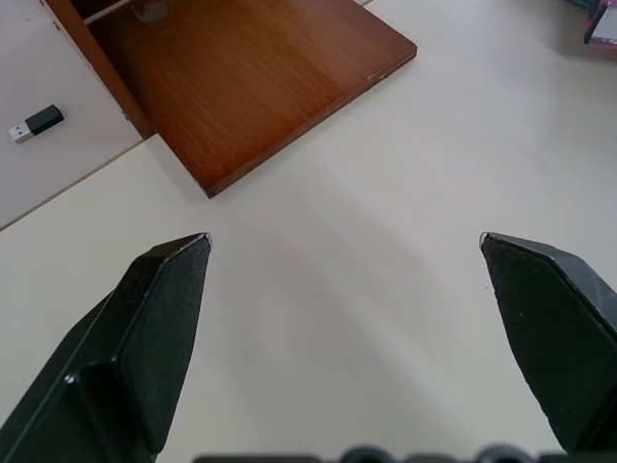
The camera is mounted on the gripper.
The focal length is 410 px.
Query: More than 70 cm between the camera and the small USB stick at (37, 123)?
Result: no
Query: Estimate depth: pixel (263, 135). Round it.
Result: 25 cm
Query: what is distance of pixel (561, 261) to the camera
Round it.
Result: 7 cm
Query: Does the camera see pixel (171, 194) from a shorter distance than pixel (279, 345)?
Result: no
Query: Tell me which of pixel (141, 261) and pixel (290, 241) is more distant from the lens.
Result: pixel (290, 241)
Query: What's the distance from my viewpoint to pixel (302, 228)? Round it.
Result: 23 cm
